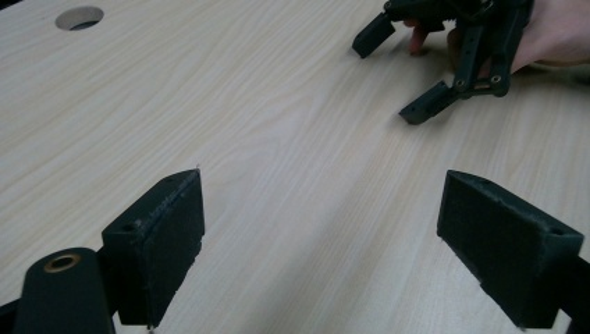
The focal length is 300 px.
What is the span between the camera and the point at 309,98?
0.886ft

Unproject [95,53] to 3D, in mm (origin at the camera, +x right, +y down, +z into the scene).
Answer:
(-199, -113, 299)

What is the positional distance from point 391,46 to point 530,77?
0.449ft

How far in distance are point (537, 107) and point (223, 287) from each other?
305mm

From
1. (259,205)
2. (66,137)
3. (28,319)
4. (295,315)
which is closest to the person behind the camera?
(28,319)

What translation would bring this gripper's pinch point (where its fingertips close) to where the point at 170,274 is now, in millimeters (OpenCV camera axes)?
(-41, 20, -38)

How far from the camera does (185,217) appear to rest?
83 mm

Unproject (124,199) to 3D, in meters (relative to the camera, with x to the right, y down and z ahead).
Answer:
(-0.119, 0.023, 0.211)

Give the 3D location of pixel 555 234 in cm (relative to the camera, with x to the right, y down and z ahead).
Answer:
(5.5, 1.4, 6.2)

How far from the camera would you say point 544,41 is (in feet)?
0.741

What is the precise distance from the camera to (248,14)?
0.343 metres

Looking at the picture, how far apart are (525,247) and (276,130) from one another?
0.199m

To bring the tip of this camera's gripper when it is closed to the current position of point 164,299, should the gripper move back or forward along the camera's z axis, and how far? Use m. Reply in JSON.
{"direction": "back", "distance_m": 0.040}

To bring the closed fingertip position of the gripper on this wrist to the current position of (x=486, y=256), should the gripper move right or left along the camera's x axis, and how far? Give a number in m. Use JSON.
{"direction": "right", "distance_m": 0.039}

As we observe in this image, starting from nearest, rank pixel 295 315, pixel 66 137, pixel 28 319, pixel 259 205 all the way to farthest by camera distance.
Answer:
pixel 28 319 < pixel 295 315 < pixel 259 205 < pixel 66 137

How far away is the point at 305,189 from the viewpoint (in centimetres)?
21.8

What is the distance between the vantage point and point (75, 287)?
54mm

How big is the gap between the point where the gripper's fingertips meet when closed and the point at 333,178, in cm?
11.3

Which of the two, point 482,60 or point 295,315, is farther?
point 482,60

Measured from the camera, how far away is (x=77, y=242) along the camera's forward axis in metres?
0.193

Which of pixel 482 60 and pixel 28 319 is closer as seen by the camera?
pixel 28 319

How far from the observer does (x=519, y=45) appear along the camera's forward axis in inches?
8.96

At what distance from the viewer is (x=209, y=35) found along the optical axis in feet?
1.047

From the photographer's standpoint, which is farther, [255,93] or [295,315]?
[255,93]

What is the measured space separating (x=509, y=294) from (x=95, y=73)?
341 millimetres

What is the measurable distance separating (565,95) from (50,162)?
1.465 feet

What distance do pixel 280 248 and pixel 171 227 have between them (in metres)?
0.126
